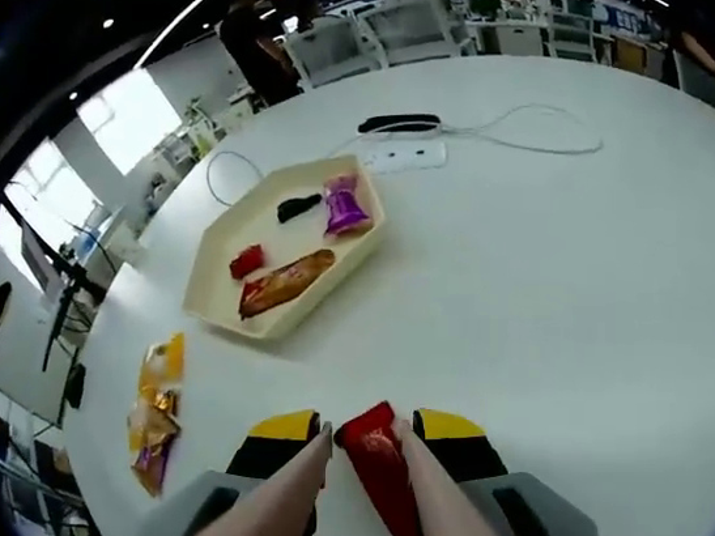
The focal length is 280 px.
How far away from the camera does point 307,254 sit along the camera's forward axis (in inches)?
9.36

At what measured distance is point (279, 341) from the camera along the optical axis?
199 millimetres

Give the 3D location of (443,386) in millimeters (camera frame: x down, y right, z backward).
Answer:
(65, 48, -138)

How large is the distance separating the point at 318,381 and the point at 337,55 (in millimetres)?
1865

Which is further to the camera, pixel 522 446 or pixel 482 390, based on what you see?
pixel 482 390

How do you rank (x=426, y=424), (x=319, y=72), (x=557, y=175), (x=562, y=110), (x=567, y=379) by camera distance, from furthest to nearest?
(x=319, y=72)
(x=562, y=110)
(x=557, y=175)
(x=567, y=379)
(x=426, y=424)

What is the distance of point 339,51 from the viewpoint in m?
1.34

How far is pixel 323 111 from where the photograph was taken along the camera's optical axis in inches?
21.15

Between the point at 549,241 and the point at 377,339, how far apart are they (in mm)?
144

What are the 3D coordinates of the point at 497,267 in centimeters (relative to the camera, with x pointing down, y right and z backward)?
(-0.1, 9.5, -17.1)

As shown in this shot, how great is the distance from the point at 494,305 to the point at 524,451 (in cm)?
9.1

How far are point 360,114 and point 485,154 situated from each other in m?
0.28

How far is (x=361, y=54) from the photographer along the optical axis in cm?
136.8

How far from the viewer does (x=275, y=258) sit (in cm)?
25.3

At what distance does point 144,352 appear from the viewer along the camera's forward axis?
26.5 cm

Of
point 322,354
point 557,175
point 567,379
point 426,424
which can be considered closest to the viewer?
point 426,424

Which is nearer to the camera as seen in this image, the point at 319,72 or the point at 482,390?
the point at 482,390

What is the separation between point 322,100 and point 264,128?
0.17m

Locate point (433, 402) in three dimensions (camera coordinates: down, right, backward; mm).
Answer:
(73, 41, -135)

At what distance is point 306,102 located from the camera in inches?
26.28

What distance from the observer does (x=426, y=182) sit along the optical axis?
0.825ft

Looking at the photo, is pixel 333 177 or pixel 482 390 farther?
pixel 333 177

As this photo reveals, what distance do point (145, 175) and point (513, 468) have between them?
17.537 ft
